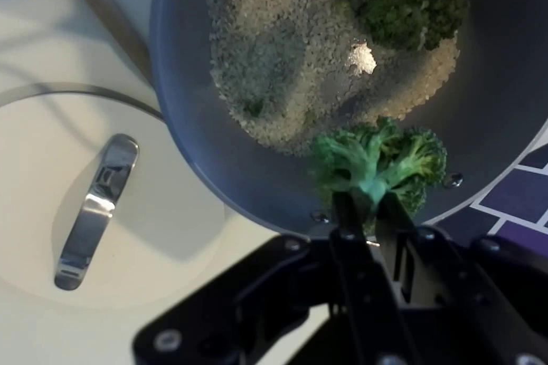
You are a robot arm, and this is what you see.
The estimated width of the shiny metal handle at pixel (94, 218) is 2.3 cm.
A straight line from the shiny metal handle at pixel (94, 218) to the green broccoli floret at pixel (374, 164) would be 22.7 cm long.
Looking at the shiny metal handle at pixel (94, 218) and the green broccoli floret at pixel (374, 164), the camera sits closer to the green broccoli floret.
